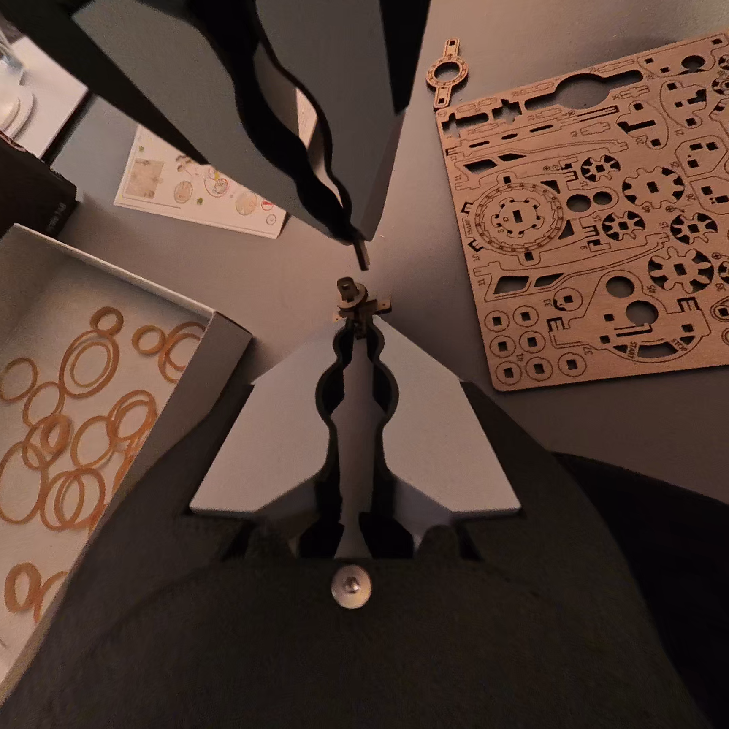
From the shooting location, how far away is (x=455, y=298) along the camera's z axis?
162 millimetres

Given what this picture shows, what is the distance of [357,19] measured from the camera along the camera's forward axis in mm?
67

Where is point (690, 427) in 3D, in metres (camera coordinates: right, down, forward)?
(0.121, 0.023, 0.128)

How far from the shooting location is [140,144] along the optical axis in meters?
0.234

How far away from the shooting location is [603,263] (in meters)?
0.149

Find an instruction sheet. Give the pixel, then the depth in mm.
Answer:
[198,190], 216 mm

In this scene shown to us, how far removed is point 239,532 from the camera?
0.063 m

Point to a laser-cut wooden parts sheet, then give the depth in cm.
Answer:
(615, 229), 15.1 cm

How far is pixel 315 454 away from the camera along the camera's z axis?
76mm

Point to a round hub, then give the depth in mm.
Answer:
(354,302), 150 mm

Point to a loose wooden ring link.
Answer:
[448,72]

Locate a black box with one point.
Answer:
(10,190)

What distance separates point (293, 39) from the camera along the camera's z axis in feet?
0.231

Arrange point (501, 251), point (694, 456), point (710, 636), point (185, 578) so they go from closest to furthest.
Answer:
1. point (185, 578)
2. point (710, 636)
3. point (694, 456)
4. point (501, 251)

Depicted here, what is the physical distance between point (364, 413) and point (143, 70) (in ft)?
0.436

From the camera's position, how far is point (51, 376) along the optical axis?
0.205 metres

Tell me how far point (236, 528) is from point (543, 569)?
5.3 centimetres

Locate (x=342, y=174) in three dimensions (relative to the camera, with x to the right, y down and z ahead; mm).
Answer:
(-7, -60, 104)

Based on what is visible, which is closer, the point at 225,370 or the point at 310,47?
the point at 310,47

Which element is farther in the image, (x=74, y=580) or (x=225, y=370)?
(x=225, y=370)

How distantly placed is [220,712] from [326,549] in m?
0.111

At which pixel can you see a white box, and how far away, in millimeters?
(229, 339), 165 millimeters

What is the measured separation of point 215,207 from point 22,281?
0.442 feet
